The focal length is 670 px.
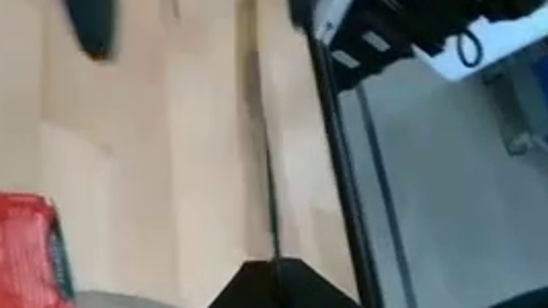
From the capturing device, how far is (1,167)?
310 millimetres

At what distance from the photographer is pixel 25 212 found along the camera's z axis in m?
0.305

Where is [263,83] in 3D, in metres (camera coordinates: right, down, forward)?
(-0.010, -0.056, 0.533)

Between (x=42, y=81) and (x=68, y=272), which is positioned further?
(x=42, y=81)

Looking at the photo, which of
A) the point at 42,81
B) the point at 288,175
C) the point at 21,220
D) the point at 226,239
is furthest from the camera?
the point at 288,175

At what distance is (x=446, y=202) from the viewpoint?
280.5cm

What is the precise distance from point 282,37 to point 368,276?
8.55 inches

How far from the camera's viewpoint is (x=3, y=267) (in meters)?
0.285

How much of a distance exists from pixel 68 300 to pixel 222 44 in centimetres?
26.2

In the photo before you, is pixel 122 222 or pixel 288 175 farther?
pixel 288 175

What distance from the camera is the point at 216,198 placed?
0.427m

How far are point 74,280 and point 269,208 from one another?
0.591 ft

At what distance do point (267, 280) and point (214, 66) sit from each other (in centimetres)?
40.7

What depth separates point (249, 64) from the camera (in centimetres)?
52.8

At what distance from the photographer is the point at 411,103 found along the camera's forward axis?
117.29 inches

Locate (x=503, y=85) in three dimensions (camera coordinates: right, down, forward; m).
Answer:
(1.288, -0.388, 3.918)

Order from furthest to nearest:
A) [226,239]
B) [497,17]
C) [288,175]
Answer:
1. [497,17]
2. [288,175]
3. [226,239]

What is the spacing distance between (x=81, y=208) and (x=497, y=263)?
9.264 feet

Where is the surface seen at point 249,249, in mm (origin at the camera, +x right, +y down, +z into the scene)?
(-17, 62, 433)

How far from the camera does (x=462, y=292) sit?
8.424ft

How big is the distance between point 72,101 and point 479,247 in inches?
106.44

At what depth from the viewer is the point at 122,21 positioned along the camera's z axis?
427 mm

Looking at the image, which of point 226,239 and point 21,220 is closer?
point 21,220
